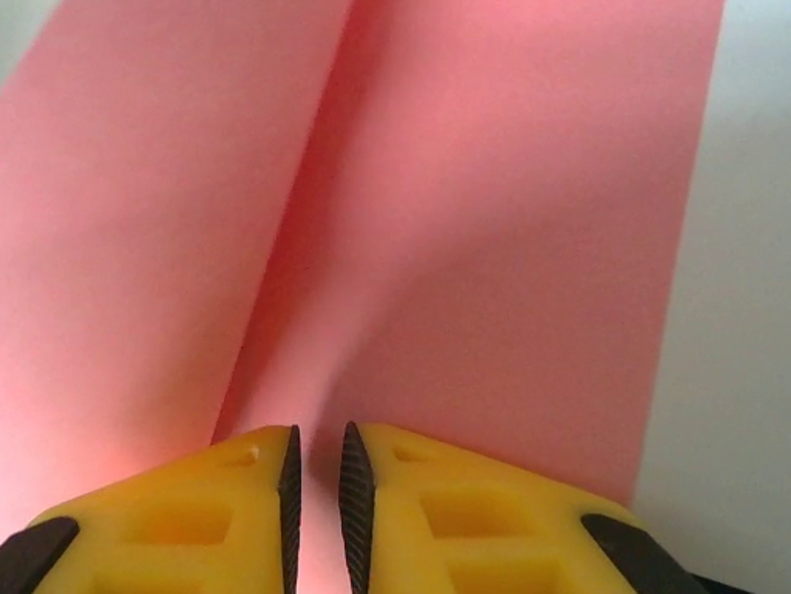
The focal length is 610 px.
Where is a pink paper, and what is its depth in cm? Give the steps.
Pixel: (467, 280)
Endpoints: (299, 180), (676, 250)
Size in the image = √((676 − 299)² + (250 − 180)²) = 383 px
True size ≈ 5.1 cm
Depth = focal length × true size / size in the image = 610 × 5.1 / 383 = 8.1 cm
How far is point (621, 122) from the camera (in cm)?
7.0
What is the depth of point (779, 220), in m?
0.065
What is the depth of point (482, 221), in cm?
7.9
